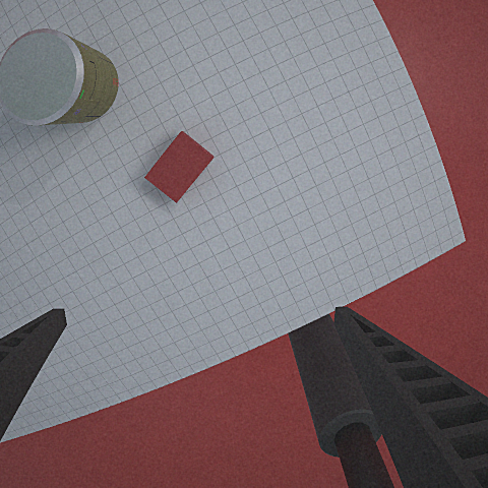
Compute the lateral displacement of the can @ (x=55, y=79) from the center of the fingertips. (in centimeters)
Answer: Left: 11.0cm.
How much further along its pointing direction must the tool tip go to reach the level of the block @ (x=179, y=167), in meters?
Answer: 0.234m.
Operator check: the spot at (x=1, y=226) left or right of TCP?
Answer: Left.
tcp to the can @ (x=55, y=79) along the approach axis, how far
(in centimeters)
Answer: 14.3cm.
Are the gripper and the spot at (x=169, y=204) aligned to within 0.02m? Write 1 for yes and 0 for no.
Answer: 0
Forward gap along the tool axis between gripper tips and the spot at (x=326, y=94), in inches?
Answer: 10.0in.
